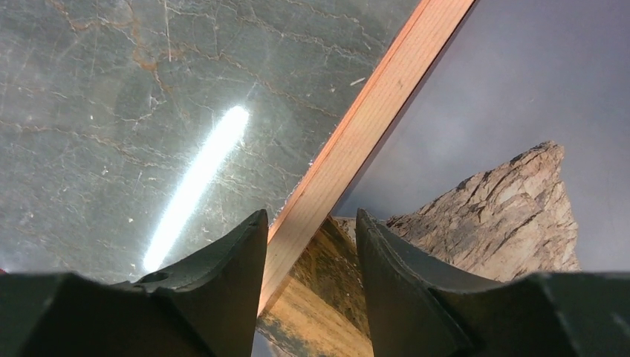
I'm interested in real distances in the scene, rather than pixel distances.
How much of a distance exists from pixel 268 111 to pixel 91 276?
0.143 meters

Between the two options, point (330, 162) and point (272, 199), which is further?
point (272, 199)

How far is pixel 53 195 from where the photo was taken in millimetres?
187

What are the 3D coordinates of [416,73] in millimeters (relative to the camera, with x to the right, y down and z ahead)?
(45, -46, 139)

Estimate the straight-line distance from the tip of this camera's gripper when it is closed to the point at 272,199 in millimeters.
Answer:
31

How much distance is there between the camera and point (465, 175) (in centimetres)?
15.5

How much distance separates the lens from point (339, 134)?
0.148 metres

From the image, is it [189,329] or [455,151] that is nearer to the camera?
[189,329]

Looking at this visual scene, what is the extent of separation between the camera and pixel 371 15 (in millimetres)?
161

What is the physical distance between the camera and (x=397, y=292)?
0.255 ft

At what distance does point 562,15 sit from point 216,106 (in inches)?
6.85

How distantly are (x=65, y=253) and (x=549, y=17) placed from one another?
286 mm

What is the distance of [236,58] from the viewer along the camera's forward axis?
0.558 ft

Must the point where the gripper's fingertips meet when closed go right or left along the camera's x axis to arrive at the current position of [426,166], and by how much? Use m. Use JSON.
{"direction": "right", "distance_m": 0.057}

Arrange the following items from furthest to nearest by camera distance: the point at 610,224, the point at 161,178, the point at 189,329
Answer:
the point at 161,178
the point at 610,224
the point at 189,329

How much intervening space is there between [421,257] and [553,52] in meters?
0.131

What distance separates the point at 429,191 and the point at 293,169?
69 millimetres

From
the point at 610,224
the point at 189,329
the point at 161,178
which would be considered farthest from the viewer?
the point at 161,178

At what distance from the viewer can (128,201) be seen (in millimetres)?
182

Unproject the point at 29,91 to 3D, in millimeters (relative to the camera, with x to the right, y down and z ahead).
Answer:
(-166, -51, 186)

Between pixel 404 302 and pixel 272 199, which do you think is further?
pixel 272 199

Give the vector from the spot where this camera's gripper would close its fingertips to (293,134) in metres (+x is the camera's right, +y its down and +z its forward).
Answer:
(-0.009, -0.041, 0.019)

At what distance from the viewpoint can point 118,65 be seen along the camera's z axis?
0.179 m

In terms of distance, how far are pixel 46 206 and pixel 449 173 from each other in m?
0.227

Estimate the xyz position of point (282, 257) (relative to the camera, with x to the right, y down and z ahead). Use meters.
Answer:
(-0.015, 0.038, 0.155)

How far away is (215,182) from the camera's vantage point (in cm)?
17.5

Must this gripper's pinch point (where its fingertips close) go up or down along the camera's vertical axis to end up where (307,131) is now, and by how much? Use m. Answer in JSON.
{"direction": "up", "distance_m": 0.042}
